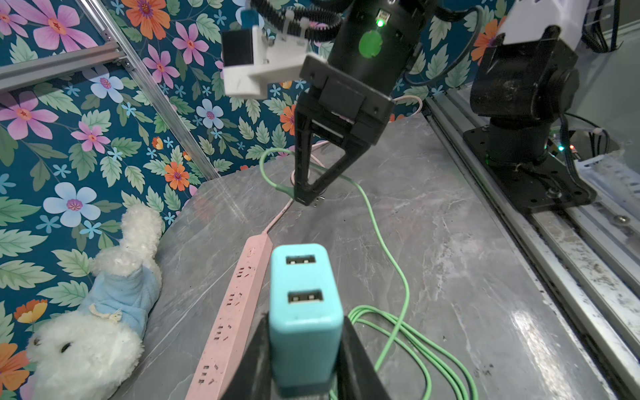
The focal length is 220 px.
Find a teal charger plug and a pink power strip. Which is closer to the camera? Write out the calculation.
Teal charger plug: pixel (305, 306), depth ~ 7.4 cm
Pink power strip: pixel (225, 345), depth ~ 27.8 cm
Depths: 7.4 < 27.8
Answer: teal charger plug
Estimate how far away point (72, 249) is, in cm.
45.0
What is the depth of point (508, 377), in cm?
18.7
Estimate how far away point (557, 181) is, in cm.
27.8
